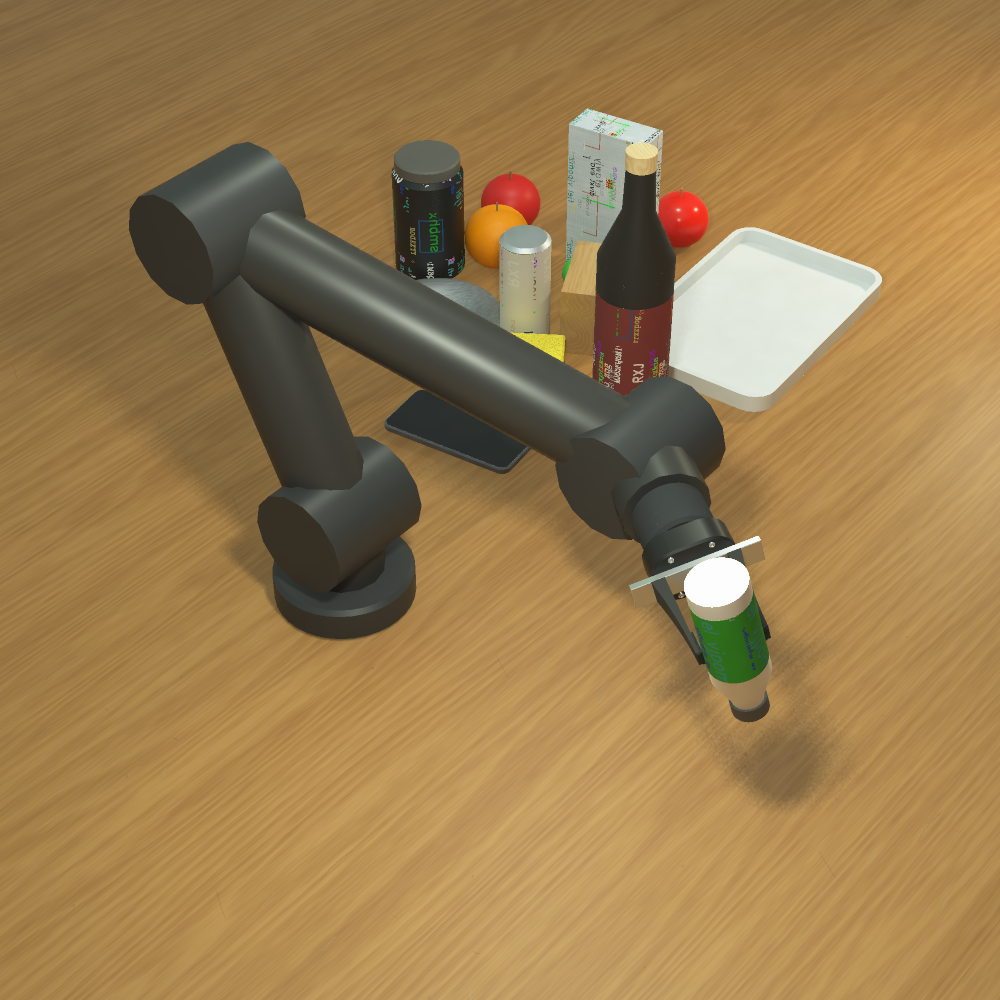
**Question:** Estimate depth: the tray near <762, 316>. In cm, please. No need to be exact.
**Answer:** 207

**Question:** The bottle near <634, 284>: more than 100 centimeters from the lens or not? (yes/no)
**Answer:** yes

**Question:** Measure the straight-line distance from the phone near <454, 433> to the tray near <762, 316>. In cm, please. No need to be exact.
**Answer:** 39

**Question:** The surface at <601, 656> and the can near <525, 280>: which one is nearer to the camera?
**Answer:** surface at <601, 656>

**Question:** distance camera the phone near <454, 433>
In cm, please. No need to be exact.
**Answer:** 191

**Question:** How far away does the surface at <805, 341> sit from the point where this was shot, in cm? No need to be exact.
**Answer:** 203

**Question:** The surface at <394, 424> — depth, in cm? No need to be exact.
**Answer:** 192

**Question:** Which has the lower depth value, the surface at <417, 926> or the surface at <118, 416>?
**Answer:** surface at <417, 926>

